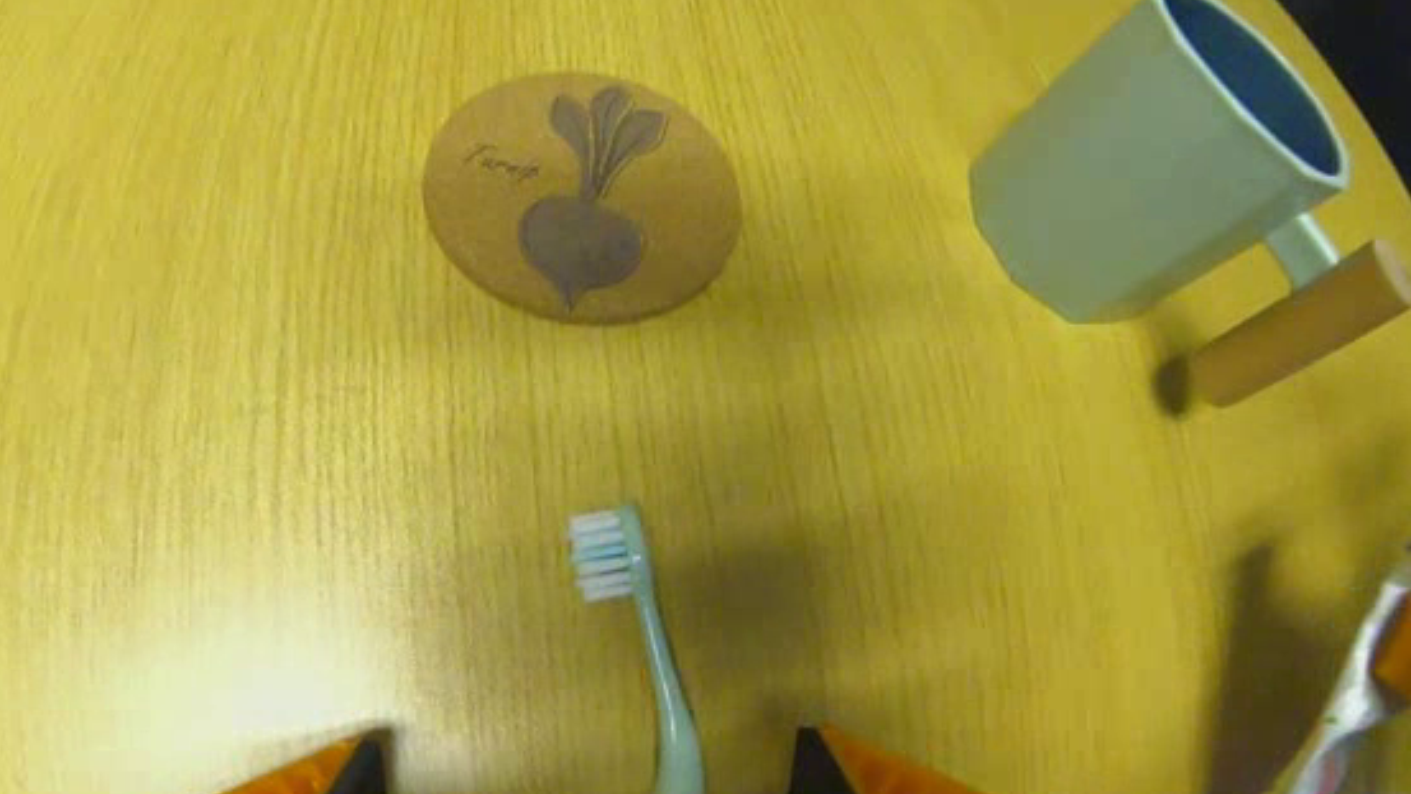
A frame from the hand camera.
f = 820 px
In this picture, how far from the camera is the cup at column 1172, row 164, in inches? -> Around 6.1 in
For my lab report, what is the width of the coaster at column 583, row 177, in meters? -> Around 0.082 m
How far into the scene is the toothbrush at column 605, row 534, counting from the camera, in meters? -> Around 0.173 m
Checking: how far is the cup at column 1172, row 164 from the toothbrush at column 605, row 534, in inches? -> Around 6.8 in
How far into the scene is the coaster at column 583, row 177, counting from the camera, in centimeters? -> Around 20.6 cm
